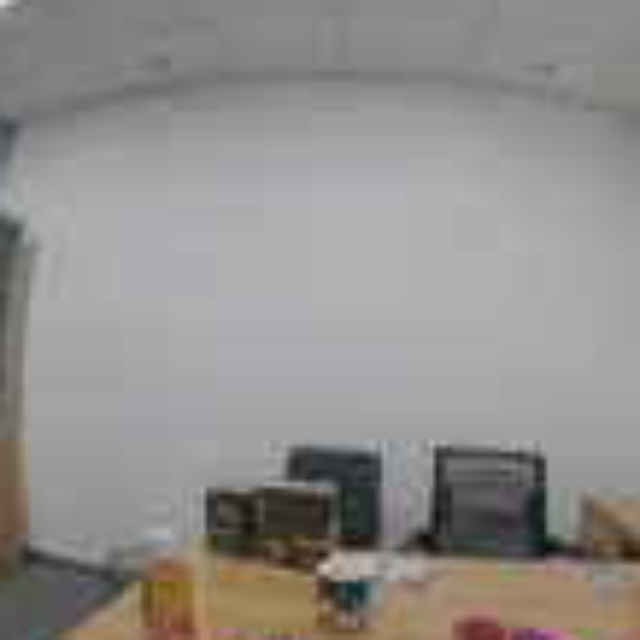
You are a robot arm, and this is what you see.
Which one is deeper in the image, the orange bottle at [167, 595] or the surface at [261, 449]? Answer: The surface at [261, 449], by depth.
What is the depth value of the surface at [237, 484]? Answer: The surface at [237, 484] sits about 1.01 m away.
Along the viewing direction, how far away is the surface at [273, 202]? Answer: It's roughly 2.31 m from the lens.
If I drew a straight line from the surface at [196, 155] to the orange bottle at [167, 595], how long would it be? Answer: About 2.24 m apart.
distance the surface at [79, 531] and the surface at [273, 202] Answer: Close to 1.85 m.
